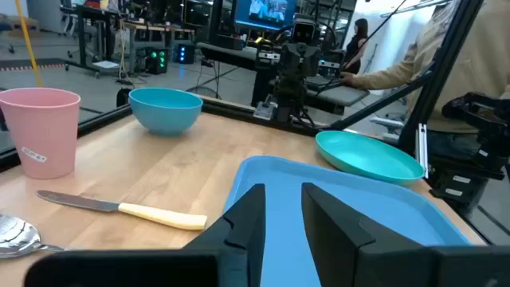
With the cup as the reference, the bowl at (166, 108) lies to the right in the picture.
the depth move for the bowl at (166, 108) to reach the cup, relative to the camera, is closer
